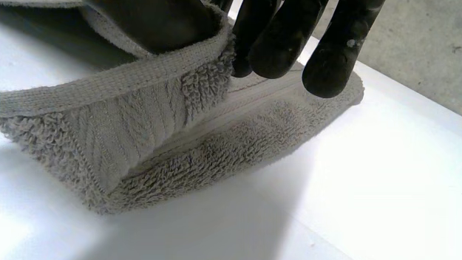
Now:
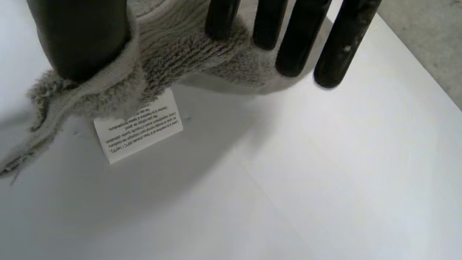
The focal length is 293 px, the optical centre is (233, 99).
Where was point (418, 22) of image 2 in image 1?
[430, 74]
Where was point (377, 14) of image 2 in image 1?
[388, 77]
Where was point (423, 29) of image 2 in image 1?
[438, 79]
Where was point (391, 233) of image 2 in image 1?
out of view
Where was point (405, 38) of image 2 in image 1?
[424, 91]
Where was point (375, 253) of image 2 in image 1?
out of view
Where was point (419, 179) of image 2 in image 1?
out of view
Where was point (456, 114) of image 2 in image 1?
out of view
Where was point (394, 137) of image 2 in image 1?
out of view
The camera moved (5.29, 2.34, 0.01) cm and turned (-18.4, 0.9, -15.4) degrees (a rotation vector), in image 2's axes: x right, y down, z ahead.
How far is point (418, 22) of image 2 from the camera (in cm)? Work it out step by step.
Match in image 1: (430, 74)
Lens distortion: small
Corrected for the turn = (430, 74) rotated by (18.4, -0.9, 15.4) degrees = (446, 33)
Disparity in x = 446 − 418 = 28 px
Pixels from centre = 446 − 233 = 213 px
Depth = (focal length × move right − pixels from centre × move ahead) ÷ disparity = (293 × 5.29 − 213 × 0.01) ÷ 28 = (1549.97 − 2.13) ÷ 28 = 1547.84 ÷ 28 = 55.3 cm
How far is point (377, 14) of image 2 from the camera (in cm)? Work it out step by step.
Match in image 1: (388, 77)
Lens distortion: small
Corrected for the turn = (388, 77) rotated by (18.4, -0.9, 15.4) degrees = (404, 24)
Disparity in x = 404 − 377 = 27 px
Pixels from centre = 404 − 233 = 171 px
Depth = (focal length × move right − pixels from centre × move ahead) ÷ disparity = (293 × 5.29 − 171 × 0.01) ÷ 27 = (1549.97 − 1.71) ÷ 27 = 1548.26 ÷ 27 = 57.3 cm
